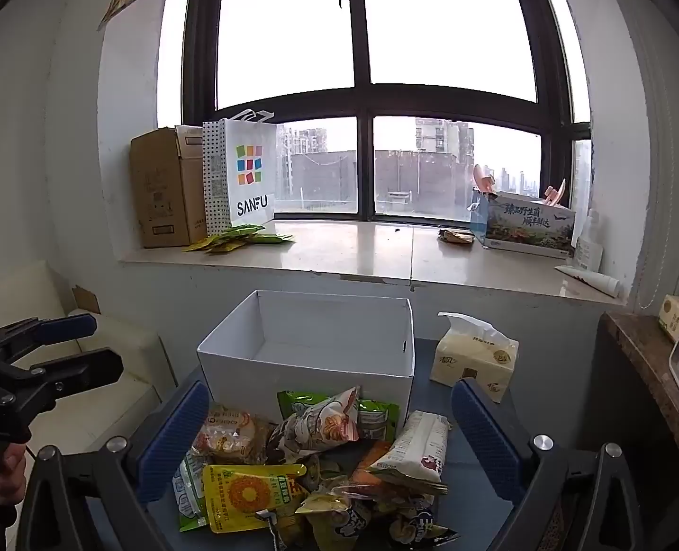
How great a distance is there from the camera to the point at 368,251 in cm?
71.9

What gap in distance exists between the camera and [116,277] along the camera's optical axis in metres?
0.788

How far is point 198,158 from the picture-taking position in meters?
0.802

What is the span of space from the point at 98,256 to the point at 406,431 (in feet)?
3.602

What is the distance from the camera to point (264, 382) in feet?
1.152

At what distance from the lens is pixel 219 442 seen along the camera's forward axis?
0.293 metres

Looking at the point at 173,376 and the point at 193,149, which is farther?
the point at 173,376

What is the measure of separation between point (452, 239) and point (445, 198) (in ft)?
1.000

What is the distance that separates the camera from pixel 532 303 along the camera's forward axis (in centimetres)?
49.4

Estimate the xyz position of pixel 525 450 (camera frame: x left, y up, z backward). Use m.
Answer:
(-0.055, -0.049, -0.060)

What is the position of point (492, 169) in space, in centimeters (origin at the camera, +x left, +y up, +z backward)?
(-56.4, 40.2, -92.5)

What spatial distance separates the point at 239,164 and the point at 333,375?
80.6 cm

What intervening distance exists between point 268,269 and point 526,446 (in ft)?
1.966

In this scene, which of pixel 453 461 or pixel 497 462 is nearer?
pixel 497 462

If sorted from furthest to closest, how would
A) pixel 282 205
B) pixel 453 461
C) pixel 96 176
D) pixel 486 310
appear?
pixel 282 205
pixel 96 176
pixel 486 310
pixel 453 461

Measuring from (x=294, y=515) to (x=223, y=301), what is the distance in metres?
0.559

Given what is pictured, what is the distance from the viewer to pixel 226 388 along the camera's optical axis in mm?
371

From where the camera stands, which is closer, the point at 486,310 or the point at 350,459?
the point at 350,459

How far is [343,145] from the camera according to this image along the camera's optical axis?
1.037 meters

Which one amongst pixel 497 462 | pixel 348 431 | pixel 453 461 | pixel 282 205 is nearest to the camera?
pixel 497 462

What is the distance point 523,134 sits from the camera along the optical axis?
0.835 meters

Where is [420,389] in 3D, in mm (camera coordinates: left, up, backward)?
(-136, -186, -443)

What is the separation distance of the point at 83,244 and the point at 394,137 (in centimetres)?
125.1
